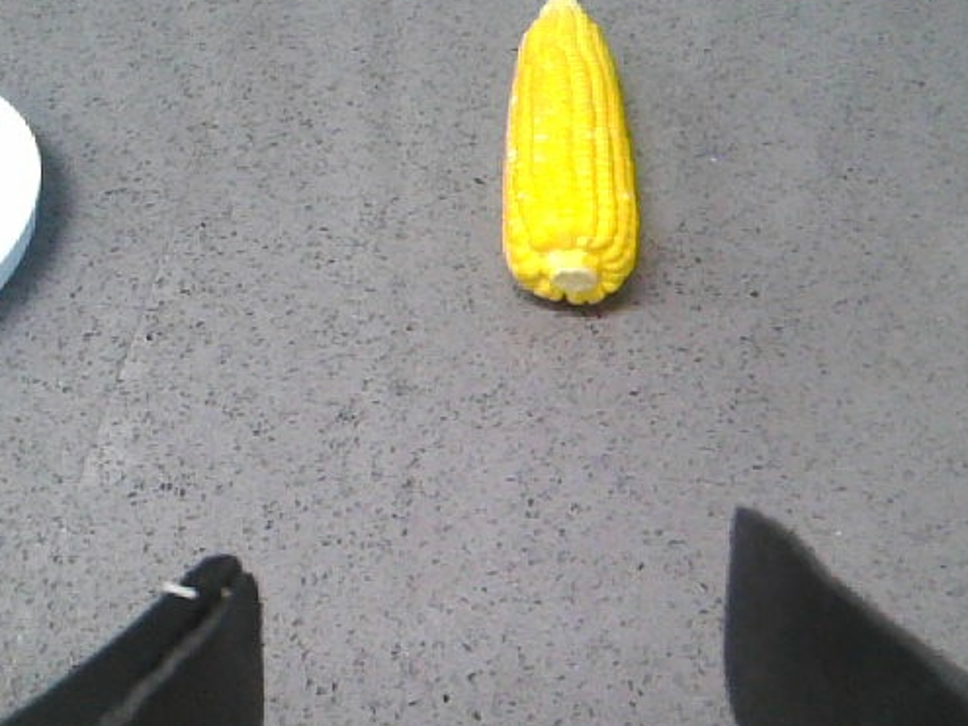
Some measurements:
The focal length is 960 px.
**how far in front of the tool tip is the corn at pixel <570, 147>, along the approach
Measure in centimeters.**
27.4 centimeters

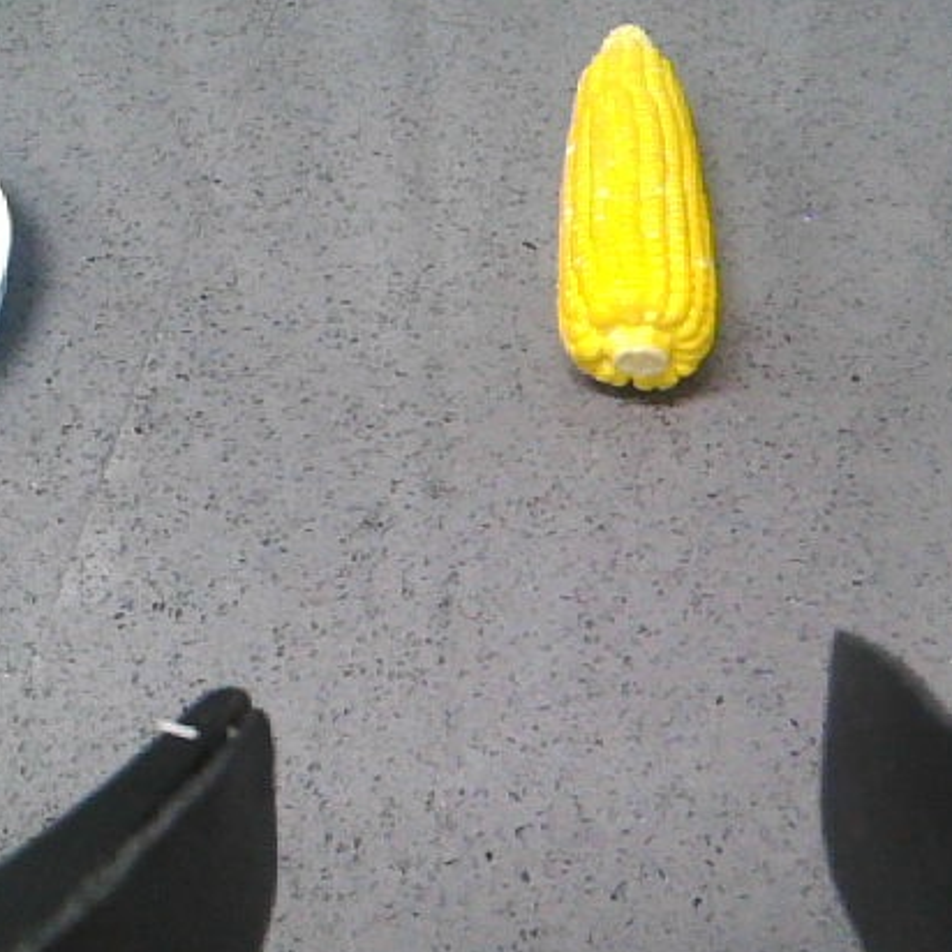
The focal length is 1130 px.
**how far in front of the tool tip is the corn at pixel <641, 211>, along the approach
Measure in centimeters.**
27.1 centimeters

